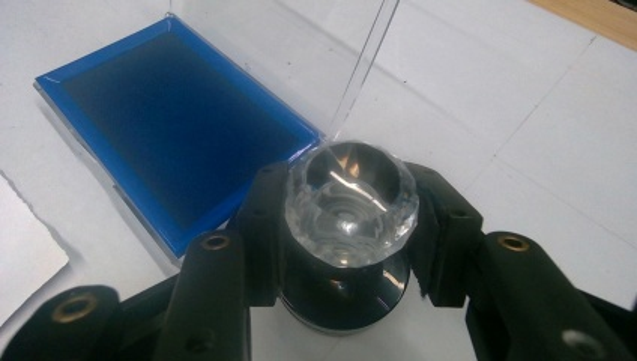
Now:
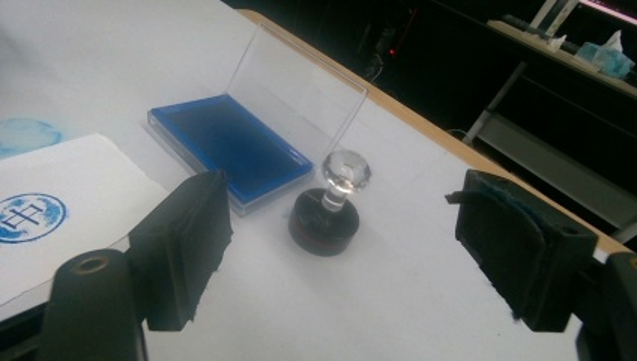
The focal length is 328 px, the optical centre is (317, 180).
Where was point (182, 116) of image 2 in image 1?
[89, 79]
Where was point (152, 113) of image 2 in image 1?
[40, 85]
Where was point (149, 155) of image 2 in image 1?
[43, 165]
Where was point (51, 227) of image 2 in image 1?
out of view
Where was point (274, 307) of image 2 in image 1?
out of view
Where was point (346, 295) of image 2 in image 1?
out of view
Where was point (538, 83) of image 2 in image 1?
out of view
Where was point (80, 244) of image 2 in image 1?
out of view
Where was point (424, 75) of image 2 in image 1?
out of view
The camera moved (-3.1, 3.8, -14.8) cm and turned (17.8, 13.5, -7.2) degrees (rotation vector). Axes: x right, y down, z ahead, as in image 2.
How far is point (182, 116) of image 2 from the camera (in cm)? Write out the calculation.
Same point in image 1: (89, 79)
Lens distortion: small
With the camera's turn undone = (89, 79) rotated by (-17.8, -13.5, 7.2) degrees = (-17, 138)
Shift in x = -17 - 182 = -199 px
Pixels from centre = -17 - 317 = -334 px
Depth = (focal length * move right - pixels from centre * move ahead) / shift = (328 * (-3.1) - (-334) * (-14.8)) / (-199) = (-1016.8 - 4943.2) / (-199) = -5960 / (-199) = 29.9 cm
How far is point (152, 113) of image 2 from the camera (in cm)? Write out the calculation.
Same point in image 1: (40, 85)
Lens distortion: small
With the camera's turn undone = (40, 85) rotated by (-17.8, -13.5, 7.2) degrees = (-89, 133)
Shift in x = -89 - 152 = -241 px
Pixels from centre = -89 - 317 = -406 px
Depth = (focal length * move right - pixels from centre * move ahead) / shift = (328 * (-3.1) - (-406) * (-14.8)) / (-241) = (-1016.8 - 6008.8) / (-241) = -7025.6 / (-241) = 29.2 cm
